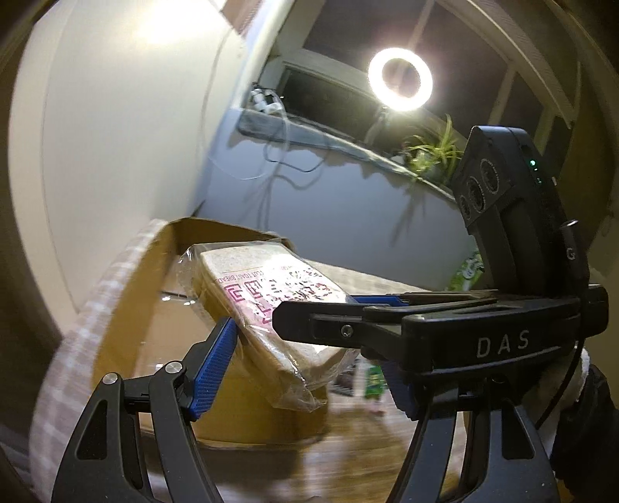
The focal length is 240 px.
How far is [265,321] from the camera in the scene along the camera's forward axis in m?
0.12

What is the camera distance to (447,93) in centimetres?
116.9

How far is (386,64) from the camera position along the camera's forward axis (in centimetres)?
64.4

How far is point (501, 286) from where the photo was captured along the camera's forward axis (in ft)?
0.32

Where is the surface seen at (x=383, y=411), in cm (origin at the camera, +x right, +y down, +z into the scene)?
(9.0, 17.8, 22.1)

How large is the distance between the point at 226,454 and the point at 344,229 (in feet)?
2.56

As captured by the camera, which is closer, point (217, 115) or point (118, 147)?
point (118, 147)

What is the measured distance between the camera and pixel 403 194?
783 mm

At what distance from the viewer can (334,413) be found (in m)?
0.21

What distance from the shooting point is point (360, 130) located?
1.34 meters

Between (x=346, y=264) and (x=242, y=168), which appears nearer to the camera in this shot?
(x=242, y=168)

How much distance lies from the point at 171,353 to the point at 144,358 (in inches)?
1.17

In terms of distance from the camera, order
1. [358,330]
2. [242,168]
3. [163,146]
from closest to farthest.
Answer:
[358,330] < [163,146] < [242,168]

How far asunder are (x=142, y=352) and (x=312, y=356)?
0.18m

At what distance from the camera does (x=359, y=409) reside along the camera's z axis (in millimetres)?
217

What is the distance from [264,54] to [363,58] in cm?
79.6

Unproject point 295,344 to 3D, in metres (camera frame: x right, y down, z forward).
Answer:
(-0.005, 0.044, 0.113)
